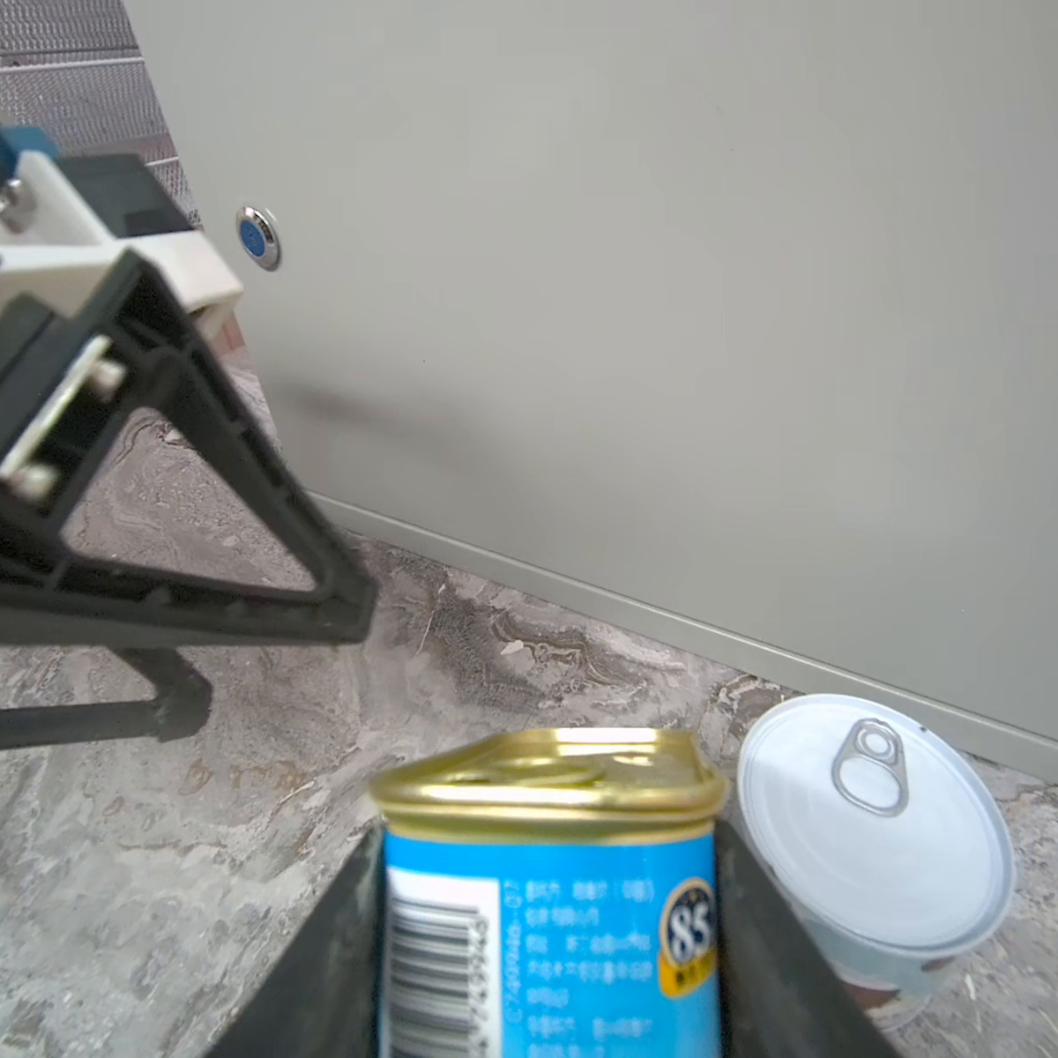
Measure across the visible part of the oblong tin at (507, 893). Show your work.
True size ≈ 4.3 cm
Endpoints: (384, 893), (717, 893)
Size in the image = 717 − 384 = 333 px
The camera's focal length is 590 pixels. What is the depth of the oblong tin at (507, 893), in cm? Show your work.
Distance from the camera = focal length × true size ÷ size in the image = 590 × 4.3 ÷ 333 = 7.6 cm
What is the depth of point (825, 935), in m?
0.16
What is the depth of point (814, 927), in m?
0.16
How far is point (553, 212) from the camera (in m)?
0.21
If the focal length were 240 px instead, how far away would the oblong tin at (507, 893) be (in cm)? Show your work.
Distance from the camera = focal length × true size ÷ size in the image = 240 × 4.3 ÷ 333 = 3.1 cm
